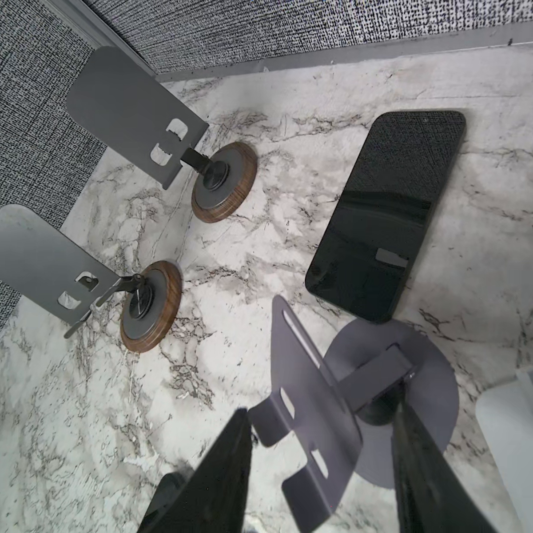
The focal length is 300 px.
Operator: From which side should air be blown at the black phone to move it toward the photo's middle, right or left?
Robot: right
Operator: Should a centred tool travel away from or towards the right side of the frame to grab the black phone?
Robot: towards
